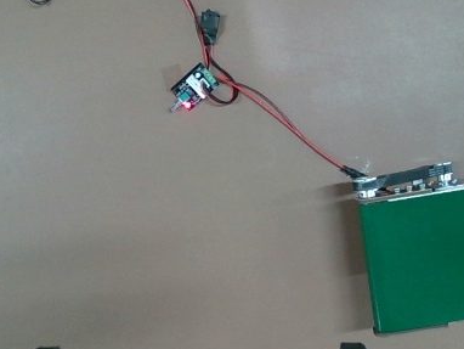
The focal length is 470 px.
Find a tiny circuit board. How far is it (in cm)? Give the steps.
Pixel: (193, 88)
Edges: (172, 107), (209, 73)
Apparent size = √((209 - 172)² + (107 - 73)²) = 50 px
Real size ≈ 6.1 cm
Distance from the camera = focal length · real size / apparent size = 470 · 6.1 / 50 = 57.3 cm
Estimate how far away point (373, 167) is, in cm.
57.9
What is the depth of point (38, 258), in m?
0.587
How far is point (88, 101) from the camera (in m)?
0.571
